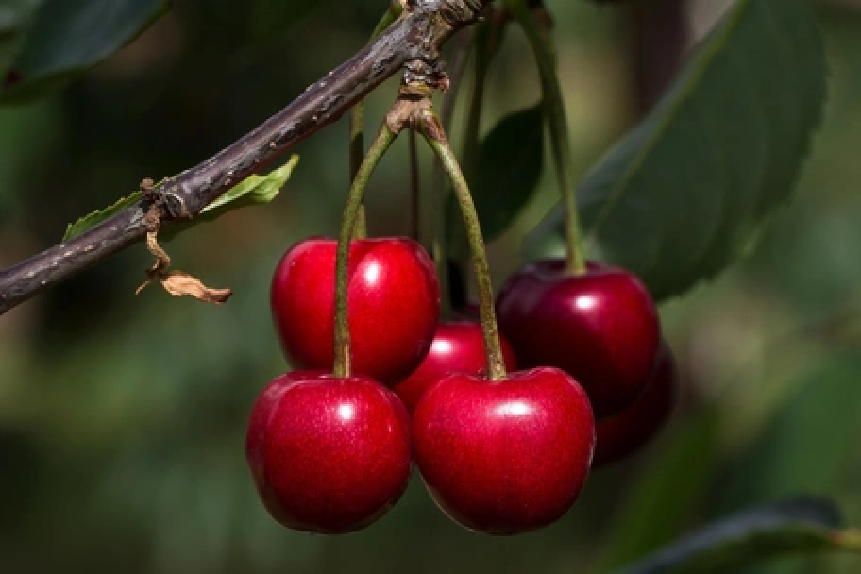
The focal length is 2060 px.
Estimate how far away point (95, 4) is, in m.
0.307
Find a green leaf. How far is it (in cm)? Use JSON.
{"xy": [210, 212], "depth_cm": 26.8}
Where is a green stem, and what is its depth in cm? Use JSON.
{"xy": [438, 182], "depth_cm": 29.1}
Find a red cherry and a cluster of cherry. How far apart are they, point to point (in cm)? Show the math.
Red cherry: at (505, 448), depth ≈ 25.4 cm
Cluster of cherry: at (452, 389), depth ≈ 25.8 cm
Difference in the image plane ≈ 1.0 cm
Depth difference = 25.8 - 25.4 = 0.4 cm
Total distance = √(difference in the image plane² + depth difference²) = √(1.0² + 0.4²) = 1.1 cm
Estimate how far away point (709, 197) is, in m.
0.365
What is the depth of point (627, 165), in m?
0.363
